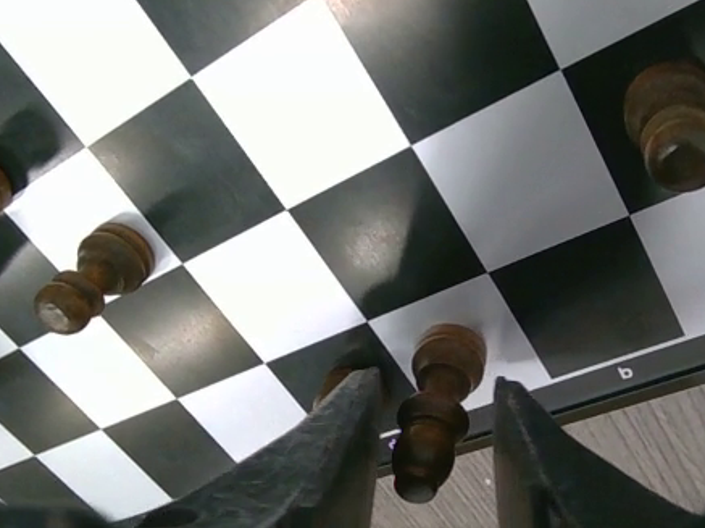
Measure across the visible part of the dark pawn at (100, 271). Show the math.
True size ≈ 2.9 cm
Edges: (41, 319), (143, 237)
Size in the image = √((143 − 41)² + (319 − 237)²) = 131 px
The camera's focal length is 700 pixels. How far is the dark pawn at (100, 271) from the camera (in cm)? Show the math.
Depth = focal length × true size / size in the image = 700 × 2.9 / 131 = 15.5 cm
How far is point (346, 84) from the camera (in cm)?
13.1
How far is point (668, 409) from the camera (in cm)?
18.3
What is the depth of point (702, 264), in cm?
14.0
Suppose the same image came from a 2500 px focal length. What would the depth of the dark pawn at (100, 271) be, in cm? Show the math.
Depth = focal length × true size / size in the image = 2500 × 2.9 / 131 = 55.3 cm
